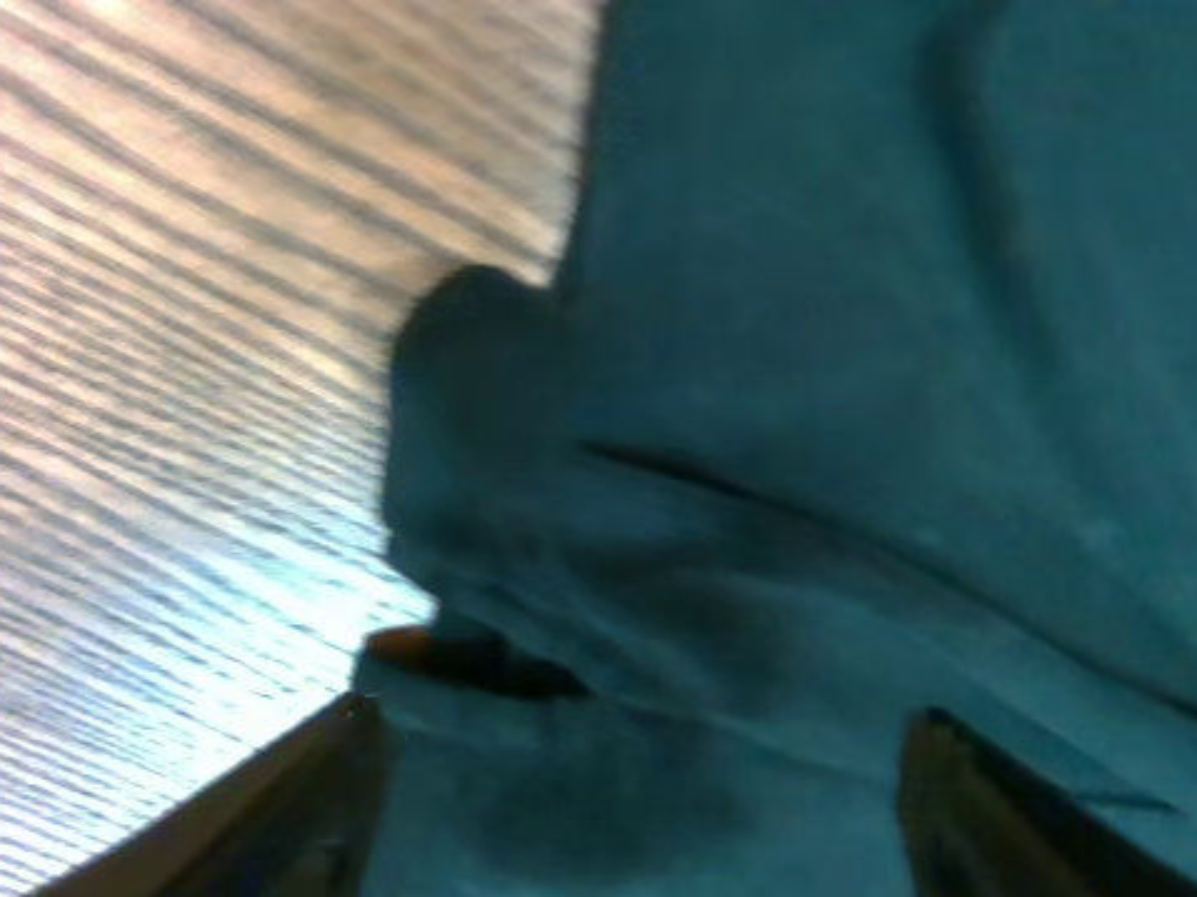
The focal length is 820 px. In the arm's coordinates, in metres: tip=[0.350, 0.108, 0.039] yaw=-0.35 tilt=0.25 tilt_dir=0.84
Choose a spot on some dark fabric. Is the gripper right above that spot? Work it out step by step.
Dark fabric: at (948, 421)
Spot straight below the gripper: (617, 593)
Gap right in the picture: about 0.055 m
Gap up in the picture: about 0.029 m
Picture right, in the arm's axes = (cos(yaw), sin(yaw)) = (cos(-0.35), sin(-0.35)) = (0.939, -0.343)
Picture up, in the arm's axes = (-sin(yaw), cos(yaw)) = (0.343, 0.939)
Move = gap right * picture right + gap up * picture up = 0.055 * (0.939, -0.343) + 0.029 * (0.343, 0.939) = (0.062, 0.008) m
Target = tip + move = (0.350, 0.108) + (0.062, 0.008) = (0.412, 0.116) m
Distance to move = sqrt(0.062^2 + 0.008^2) = 0.063 m
Lined up (within 0.02 m)? 0.063 >= 0.02, so no
